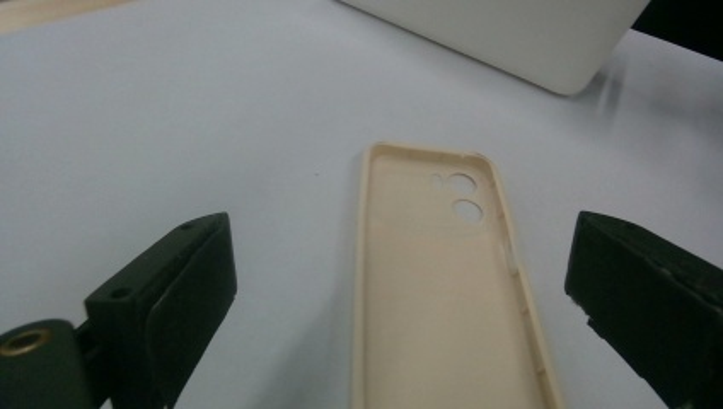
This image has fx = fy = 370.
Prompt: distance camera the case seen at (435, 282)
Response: I'd say 7.2 in.

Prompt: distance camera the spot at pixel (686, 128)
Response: I'd say 12.3 in.

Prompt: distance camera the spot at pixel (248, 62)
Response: I'd say 10.9 in.

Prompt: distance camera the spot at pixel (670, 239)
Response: I'd say 8.9 in.

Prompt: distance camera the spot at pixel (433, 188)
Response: I'd say 8.8 in.

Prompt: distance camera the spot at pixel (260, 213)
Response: I'd say 7.6 in.

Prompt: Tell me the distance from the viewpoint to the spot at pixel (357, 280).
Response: I'd estimate 6.9 in.

